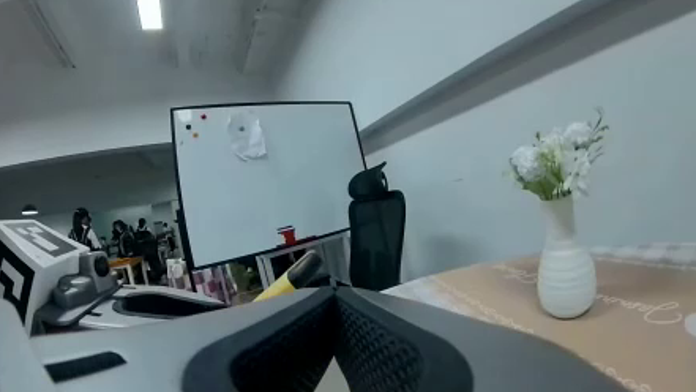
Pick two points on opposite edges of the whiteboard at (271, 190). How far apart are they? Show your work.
Real span ≈ 88.3 cm
Edges: (263, 103), (277, 250)
Span in pixels = sqrt((277 - 263)^2 + (250 - 103)^2) = 148 px
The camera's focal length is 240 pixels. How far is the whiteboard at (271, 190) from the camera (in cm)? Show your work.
Distance from the camera = focal length * real span / span in pixels = 240 * 88.3 / 148 = 143.2 cm
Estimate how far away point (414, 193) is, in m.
1.541
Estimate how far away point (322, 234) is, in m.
1.444
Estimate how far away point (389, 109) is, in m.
1.437
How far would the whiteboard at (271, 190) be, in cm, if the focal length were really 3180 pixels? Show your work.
Distance from the camera = focal length * real span / span in pixels = 3180 * 88.3 / 148 = 1897.3 cm
